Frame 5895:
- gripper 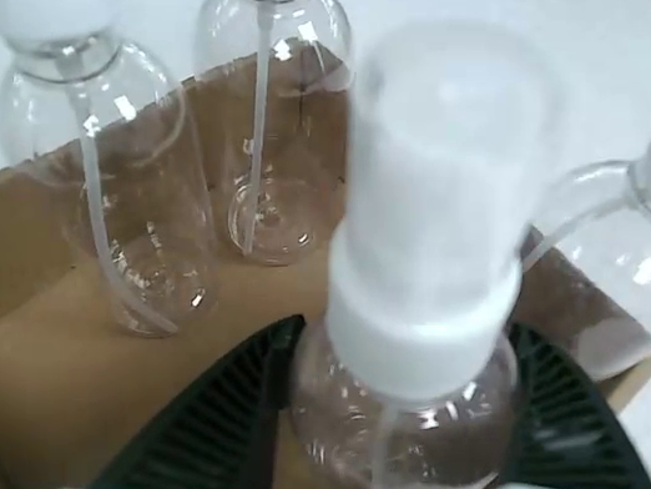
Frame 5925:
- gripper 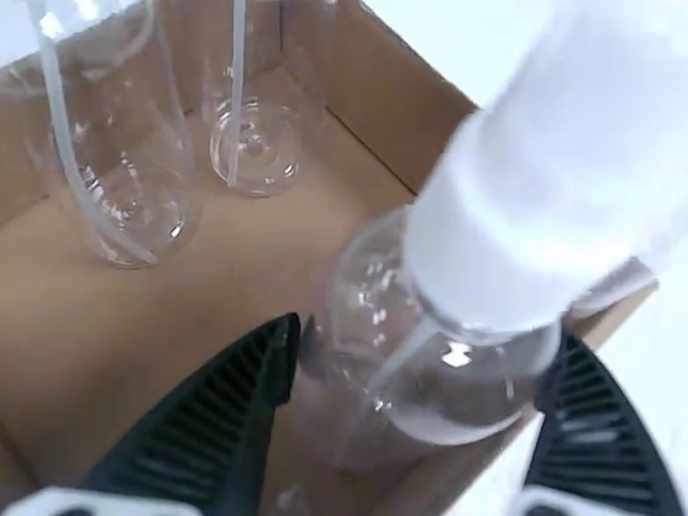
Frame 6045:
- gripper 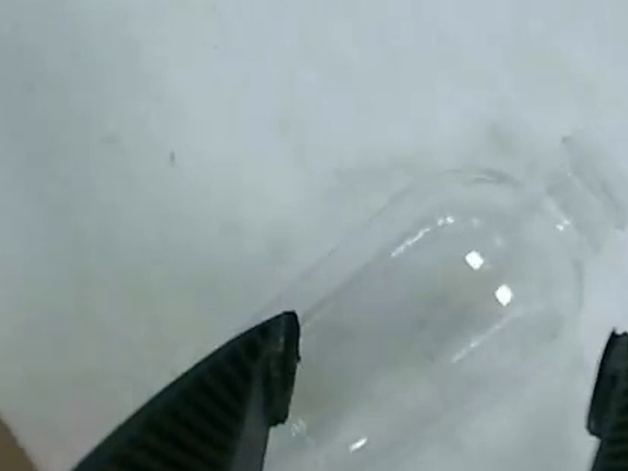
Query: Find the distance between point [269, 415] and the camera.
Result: 12.3 centimetres
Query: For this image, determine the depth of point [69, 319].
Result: 18.6 centimetres
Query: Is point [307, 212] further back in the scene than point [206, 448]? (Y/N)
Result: Y
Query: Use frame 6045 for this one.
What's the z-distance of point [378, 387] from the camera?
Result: 16.8 centimetres
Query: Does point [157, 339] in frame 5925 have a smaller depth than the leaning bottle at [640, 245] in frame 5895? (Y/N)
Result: N
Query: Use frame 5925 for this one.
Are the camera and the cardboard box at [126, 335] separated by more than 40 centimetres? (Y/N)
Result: N
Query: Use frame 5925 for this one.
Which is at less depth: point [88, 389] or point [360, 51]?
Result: point [88, 389]
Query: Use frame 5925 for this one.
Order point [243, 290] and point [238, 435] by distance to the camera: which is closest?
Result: point [238, 435]
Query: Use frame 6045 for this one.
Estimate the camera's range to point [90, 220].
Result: 17.7 centimetres
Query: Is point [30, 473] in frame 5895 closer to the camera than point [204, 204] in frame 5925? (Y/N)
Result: Y
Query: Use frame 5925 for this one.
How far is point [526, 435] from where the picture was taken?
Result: 18.4 centimetres
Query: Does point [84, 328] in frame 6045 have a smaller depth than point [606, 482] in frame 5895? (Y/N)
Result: N
